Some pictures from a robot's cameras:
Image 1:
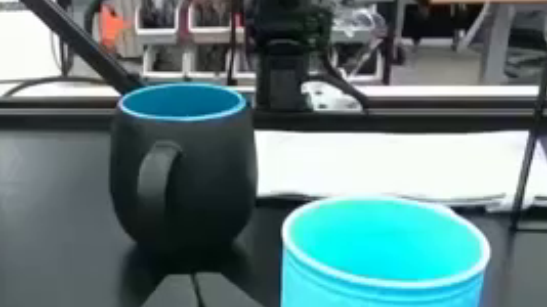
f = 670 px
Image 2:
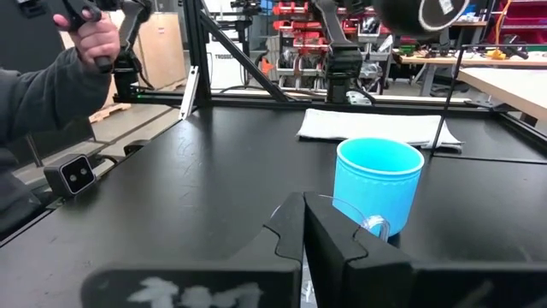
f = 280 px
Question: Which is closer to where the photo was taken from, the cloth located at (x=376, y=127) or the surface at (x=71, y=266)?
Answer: It's the surface at (x=71, y=266).

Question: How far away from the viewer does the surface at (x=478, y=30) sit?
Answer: It's about 3471 mm away.

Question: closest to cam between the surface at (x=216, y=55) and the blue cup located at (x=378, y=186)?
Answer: The nearer one is the blue cup located at (x=378, y=186).

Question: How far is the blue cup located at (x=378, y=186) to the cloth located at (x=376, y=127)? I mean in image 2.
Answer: About 350 mm.

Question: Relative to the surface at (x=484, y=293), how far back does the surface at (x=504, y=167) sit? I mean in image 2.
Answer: Roughly 408 mm.

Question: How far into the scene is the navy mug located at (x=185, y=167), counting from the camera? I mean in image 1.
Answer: 420 mm, roughly.

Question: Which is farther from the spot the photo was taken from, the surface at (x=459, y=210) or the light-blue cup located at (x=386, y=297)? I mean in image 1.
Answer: The surface at (x=459, y=210).

